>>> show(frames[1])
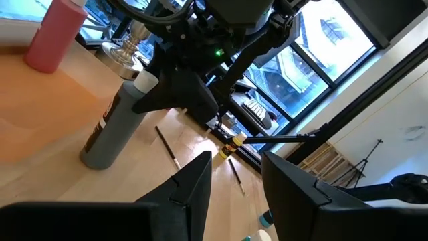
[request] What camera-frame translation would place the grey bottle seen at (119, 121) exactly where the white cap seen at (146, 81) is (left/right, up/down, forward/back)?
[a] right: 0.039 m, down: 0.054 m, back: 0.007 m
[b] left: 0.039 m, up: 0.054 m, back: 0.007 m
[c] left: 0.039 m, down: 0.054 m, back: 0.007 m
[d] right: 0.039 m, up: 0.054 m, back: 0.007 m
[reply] [d]
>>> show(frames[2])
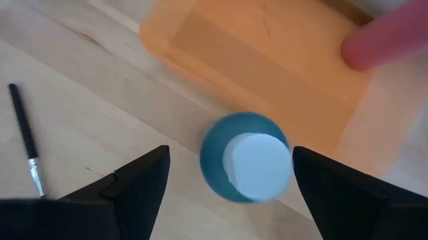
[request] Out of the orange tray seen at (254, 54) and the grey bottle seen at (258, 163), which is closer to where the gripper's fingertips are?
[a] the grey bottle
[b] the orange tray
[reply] [a]
